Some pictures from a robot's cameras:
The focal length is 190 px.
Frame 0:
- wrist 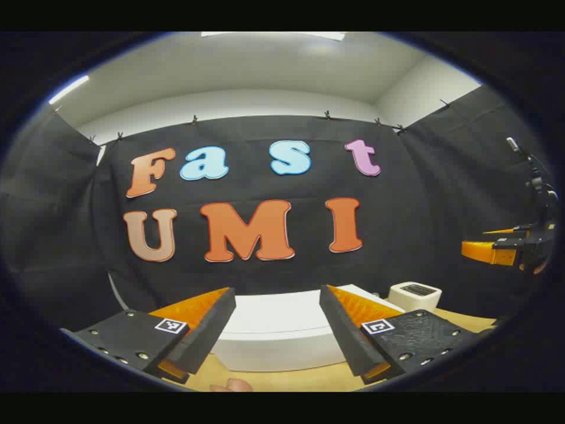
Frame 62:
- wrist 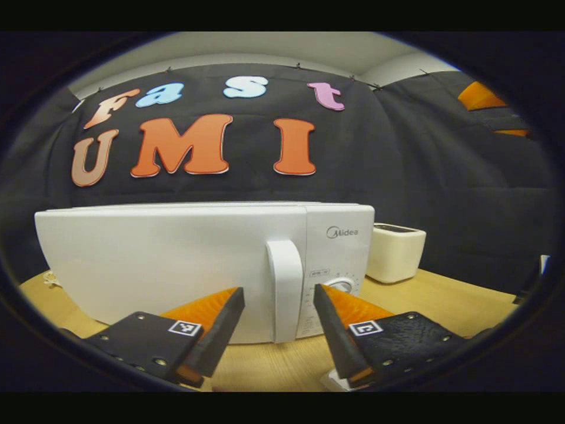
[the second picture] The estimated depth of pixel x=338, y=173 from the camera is 29 inches.
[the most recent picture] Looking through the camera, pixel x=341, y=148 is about 29 inches away.
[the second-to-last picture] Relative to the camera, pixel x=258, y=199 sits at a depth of 32 inches.
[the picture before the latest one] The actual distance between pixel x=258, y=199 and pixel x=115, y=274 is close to 37 inches.
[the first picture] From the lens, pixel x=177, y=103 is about 54 inches away.
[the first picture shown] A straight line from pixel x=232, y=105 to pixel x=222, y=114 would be 6 inches long.
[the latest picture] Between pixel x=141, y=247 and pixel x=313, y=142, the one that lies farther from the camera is pixel x=313, y=142.
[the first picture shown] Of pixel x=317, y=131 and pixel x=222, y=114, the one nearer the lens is pixel x=317, y=131.
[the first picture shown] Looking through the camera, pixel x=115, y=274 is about 26 inches away.
